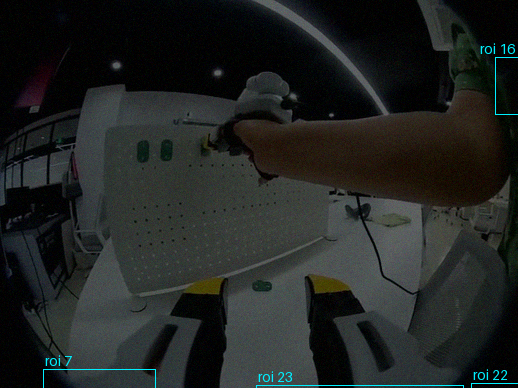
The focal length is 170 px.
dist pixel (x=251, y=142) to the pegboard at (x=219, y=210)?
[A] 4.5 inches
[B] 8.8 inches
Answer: B
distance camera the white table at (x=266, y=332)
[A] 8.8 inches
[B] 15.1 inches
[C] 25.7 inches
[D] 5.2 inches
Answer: A
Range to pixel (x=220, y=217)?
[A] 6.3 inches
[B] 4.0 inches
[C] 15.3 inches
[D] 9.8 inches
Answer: C
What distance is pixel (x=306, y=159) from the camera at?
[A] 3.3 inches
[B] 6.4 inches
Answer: B
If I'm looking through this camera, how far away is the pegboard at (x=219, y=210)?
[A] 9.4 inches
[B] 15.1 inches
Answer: B
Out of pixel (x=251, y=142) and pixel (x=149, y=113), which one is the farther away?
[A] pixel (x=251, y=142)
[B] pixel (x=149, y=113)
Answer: B
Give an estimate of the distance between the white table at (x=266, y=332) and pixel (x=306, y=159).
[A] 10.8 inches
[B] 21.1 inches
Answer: A
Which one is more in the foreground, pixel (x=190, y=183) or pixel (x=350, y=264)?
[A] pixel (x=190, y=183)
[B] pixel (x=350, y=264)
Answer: A
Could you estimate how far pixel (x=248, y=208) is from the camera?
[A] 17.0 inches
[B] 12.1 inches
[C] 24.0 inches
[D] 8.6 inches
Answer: A
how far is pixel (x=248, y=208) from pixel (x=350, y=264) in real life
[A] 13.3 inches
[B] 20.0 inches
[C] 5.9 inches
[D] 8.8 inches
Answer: A
